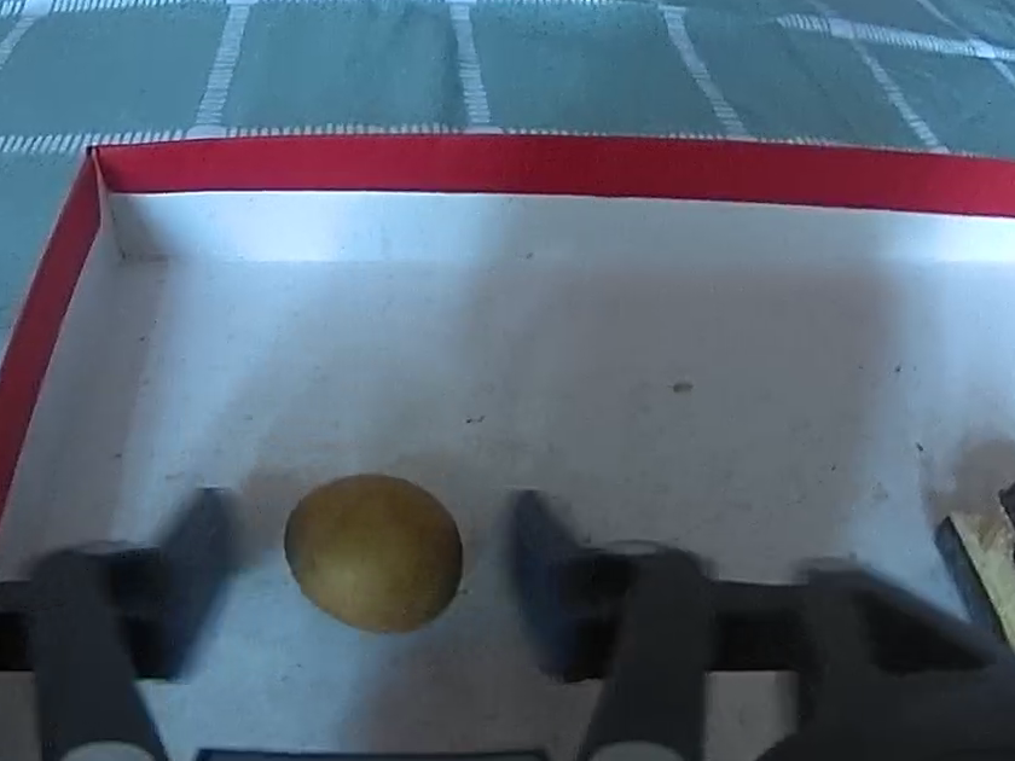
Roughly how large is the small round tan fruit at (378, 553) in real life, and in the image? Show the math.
Real size ≈ 3.0 cm
Edge pixels: (286, 553), (460, 553)
Size in the image = 460 − 286 = 174 px
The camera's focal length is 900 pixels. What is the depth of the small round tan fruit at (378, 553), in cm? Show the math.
Distance from the camera = focal length × real size ÷ size in the image = 900 × 3.0 ÷ 174 = 15.5 cm
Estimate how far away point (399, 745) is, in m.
0.139
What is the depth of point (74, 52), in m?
0.325
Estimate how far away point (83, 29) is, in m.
0.340
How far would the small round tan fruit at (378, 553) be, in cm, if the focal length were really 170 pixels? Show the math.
Distance from the camera = focal length × real size ÷ size in the image = 170 × 3.0 ÷ 174 = 2.9 cm
